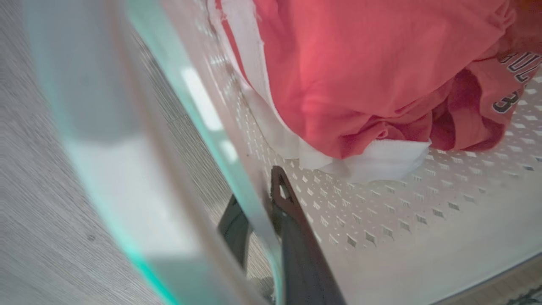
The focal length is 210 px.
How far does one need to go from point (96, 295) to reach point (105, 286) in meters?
0.03

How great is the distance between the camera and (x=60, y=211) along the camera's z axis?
250 mm

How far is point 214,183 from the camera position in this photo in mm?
280

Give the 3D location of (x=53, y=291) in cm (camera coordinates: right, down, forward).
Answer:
(-33.8, 22.5, 29.6)

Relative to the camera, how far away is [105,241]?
0.28m

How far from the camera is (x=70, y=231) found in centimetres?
26.2

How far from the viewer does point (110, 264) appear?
290 millimetres

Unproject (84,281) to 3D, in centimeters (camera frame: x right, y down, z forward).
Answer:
(-28.3, 20.5, 29.6)

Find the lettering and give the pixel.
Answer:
(517,67)

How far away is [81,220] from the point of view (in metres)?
0.26

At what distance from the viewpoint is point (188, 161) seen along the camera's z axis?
26.1 centimetres

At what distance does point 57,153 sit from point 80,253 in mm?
152

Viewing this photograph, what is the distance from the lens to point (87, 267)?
0.942 feet

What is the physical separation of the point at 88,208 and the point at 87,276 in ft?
0.42
